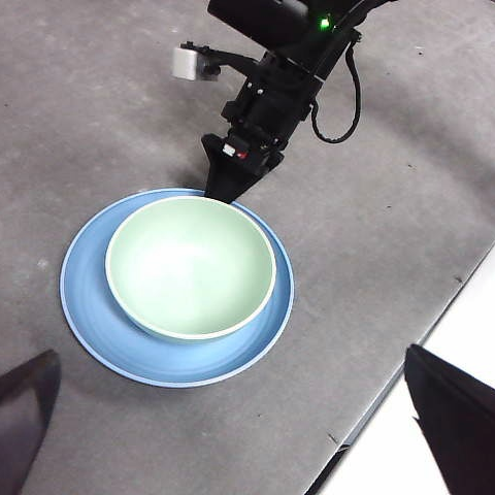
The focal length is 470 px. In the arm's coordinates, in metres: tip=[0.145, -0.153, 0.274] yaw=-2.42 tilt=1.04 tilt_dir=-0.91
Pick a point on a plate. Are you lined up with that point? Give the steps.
Plate: at (87, 299)
Spot straight below the gripper: below the image
Offset right in the image ≈ -0.106 m
Offset up in the image ≈ 0.165 m
Image right, in the arm's axes = (cos(yaw), sin(yaw)) = (cos(-2.42), sin(-2.42)) = (-0.751, -0.661)
Image up, in the arm's axes = (-sin(yaw), cos(yaw)) = (0.661, -0.751)
Move = offset right × image right + offset up × image up = -0.106 × (-0.751, -0.661) + 0.165 × (0.661, -0.751) = (0.189, -0.054) m
New position = tip + move = (0.145, -0.153) + (0.189, -0.054) = (0.334, -0.207) m
Length of the move = √(0.189² + (-0.054)²) = 0.197 m
Lined up (within 0.02 m)? 0.197 ≥ 0.02, so no
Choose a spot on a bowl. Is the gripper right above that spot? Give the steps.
Bowl: at (192, 269)
Spot straight below the gripper: below the image
Offset right in the image ≈ -0.018 m
Offset up in the image ≈ 0.206 m
Image right, in the arm's axes = (cos(yaw), sin(yaw)) = (cos(-2.42), sin(-2.42)) = (-0.751, -0.661)
Image up, in the arm's axes = (-sin(yaw), cos(yaw)) = (0.661, -0.751)
Move = offset right × image right + offset up × image up = -0.018 × (-0.751, -0.661) + 0.206 × (0.661, -0.751) = (0.150, -0.143) m
New position = tip + move = (0.145, -0.153) + (0.150, -0.143) = (0.295, -0.296) m
Length of the move = √(0.150² + (-0.143)²) = 0.207 m
Lined up (within 0.02 m)? 0.207 ≥ 0.02, so no
